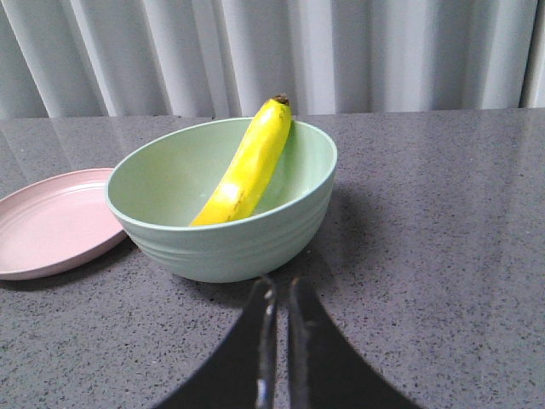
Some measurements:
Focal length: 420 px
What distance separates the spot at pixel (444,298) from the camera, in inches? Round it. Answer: ~13 in
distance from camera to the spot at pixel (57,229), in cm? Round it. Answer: ~46 cm
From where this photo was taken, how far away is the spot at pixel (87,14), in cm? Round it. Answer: ~69 cm
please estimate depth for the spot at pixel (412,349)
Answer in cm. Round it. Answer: ~29 cm
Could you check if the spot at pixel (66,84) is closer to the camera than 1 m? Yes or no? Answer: yes
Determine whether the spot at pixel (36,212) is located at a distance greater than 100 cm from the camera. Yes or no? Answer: no
